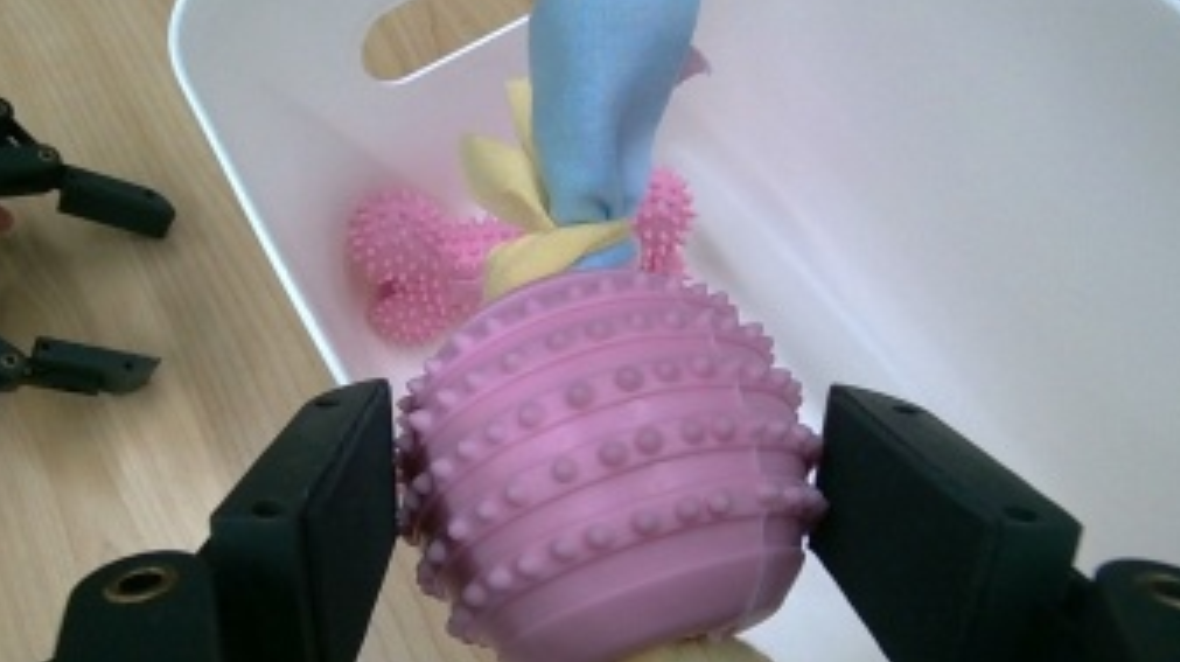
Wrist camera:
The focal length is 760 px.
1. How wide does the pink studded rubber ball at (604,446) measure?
2.1 inches
